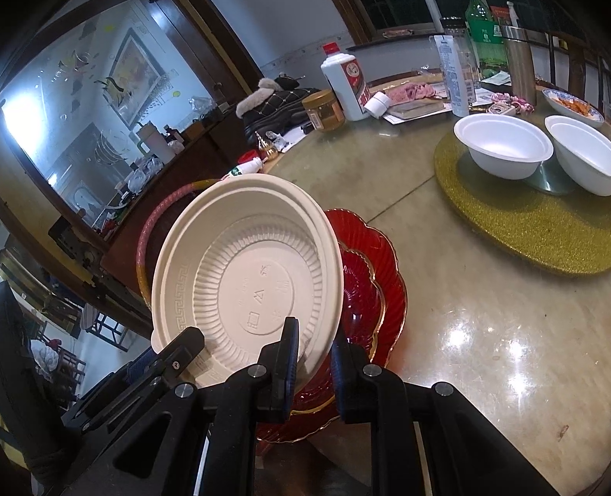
Operator: is pixel (406, 198) nearer to camera compared to pixel (291, 308)
Robot: no
Operator: what is distance between pixel (228, 345) and pixel (391, 64)
Measure in centimetres. A rough figure will do. Digits only.
Robot: 174
Operator: What is the depth value of pixel (391, 64) in centimetres? A rough figure will do. Digits only.
Robot: 116
Operator: How long would a straight line from pixel (257, 79) to pixel (205, 333) be in centimetres? A rough figure will do. Digits only.
Robot: 182
